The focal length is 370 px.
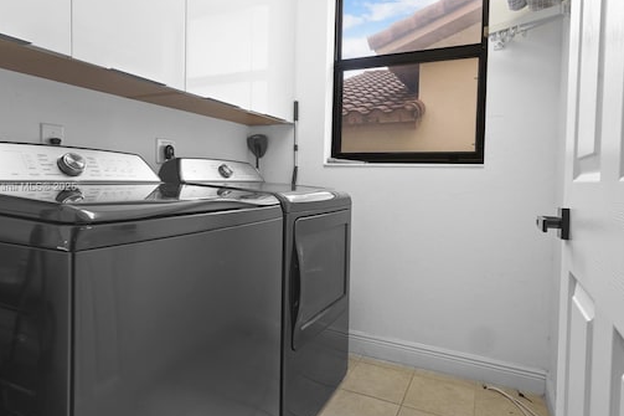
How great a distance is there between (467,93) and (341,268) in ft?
4.24

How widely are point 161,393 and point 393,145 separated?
1956mm

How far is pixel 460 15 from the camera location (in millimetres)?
2171

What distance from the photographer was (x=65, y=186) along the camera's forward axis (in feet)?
3.58

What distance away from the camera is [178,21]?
1513 millimetres

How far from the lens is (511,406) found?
185 cm

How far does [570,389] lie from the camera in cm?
84

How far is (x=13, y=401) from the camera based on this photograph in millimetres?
769

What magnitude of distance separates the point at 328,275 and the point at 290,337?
41 cm

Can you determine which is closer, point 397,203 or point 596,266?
point 596,266

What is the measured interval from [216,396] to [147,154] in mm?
1239

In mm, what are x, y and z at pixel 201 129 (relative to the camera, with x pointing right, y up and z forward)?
(-648, 462, 2153)

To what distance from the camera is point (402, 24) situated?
2.34 metres

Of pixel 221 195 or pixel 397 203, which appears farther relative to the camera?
pixel 397 203

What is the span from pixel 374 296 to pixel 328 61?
1533 mm

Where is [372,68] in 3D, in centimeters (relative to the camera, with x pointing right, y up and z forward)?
(41, 93, 242)

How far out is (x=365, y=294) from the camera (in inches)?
92.6

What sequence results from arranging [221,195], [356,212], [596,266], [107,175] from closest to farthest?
[596,266] → [221,195] → [107,175] → [356,212]

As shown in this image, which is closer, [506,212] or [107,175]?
[107,175]

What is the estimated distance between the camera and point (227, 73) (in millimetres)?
1805

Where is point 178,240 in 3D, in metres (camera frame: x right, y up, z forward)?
(-0.32, -0.08, 0.90)

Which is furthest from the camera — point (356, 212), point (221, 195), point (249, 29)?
point (356, 212)

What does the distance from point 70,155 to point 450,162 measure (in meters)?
1.94
